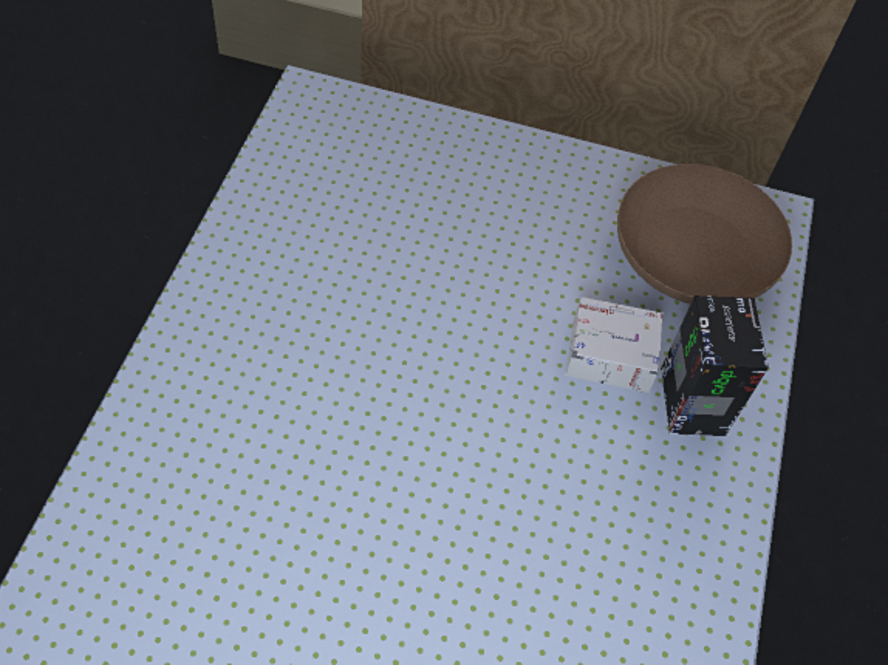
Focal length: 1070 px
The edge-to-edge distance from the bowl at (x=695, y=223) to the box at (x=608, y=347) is 2.4 centimeters.
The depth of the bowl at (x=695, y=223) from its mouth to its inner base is 3.4 centimeters.
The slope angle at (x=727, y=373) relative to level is 89 degrees.
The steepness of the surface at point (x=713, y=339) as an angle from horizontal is 0 degrees.
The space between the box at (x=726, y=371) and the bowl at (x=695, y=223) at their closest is 4.6 centimeters.
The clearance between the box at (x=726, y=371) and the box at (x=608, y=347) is 0.8 centimeters.
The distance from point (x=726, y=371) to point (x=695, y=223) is 24.1 centimeters.
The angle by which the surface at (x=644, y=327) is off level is 0 degrees.
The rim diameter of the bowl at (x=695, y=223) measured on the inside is 15.1 centimeters.
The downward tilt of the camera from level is 58 degrees.
